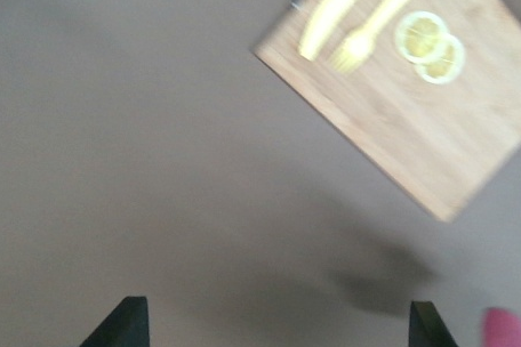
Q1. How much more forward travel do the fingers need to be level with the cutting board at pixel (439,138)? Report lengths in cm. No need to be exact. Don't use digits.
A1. thirty-nine centimetres

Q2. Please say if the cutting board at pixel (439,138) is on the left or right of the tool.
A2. right

